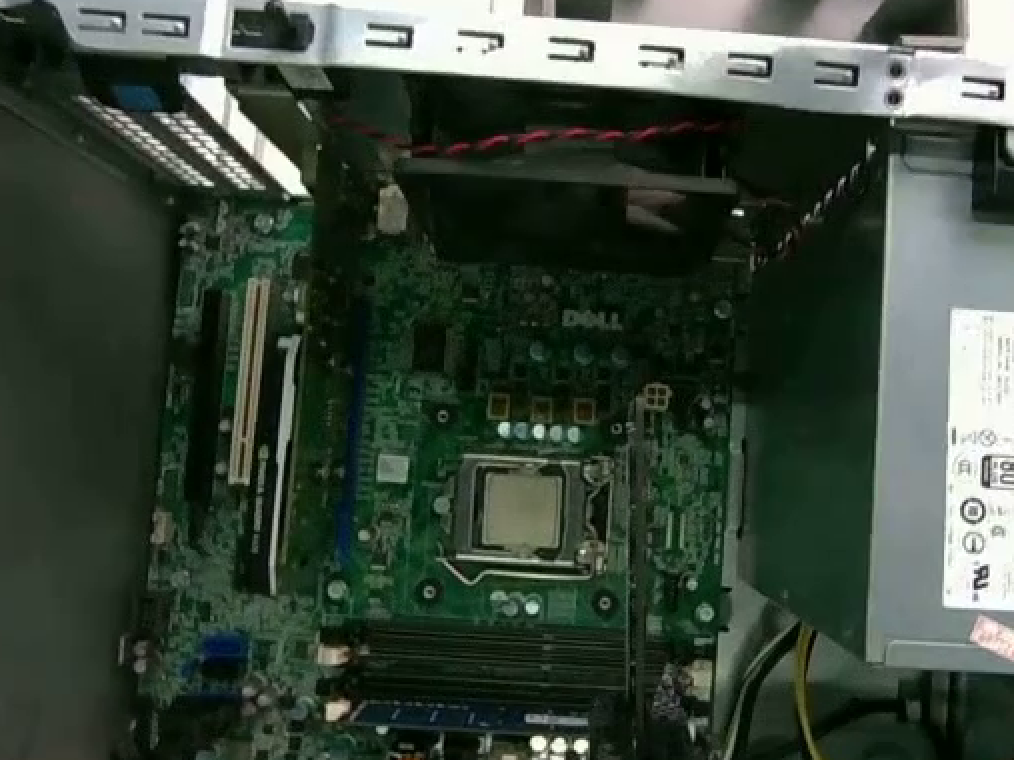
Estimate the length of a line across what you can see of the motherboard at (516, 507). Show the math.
Real size ≈ 24.4 cm
Endpoints: (158, 478), (727, 524)
Size in pixels = √((727 - 158)² + (524 - 478)²) = 571 px
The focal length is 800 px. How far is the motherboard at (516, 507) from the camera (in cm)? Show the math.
Distance = focal length × real size / size in pixels = 800 × 24.4 / 571 = 34.2 cm
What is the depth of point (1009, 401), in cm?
20.7
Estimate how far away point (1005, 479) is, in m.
0.21
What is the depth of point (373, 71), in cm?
19.3
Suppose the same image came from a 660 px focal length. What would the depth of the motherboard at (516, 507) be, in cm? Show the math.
Distance = focal length × real size / size in pixels = 660 × 24.4 / 571 = 28.2 cm
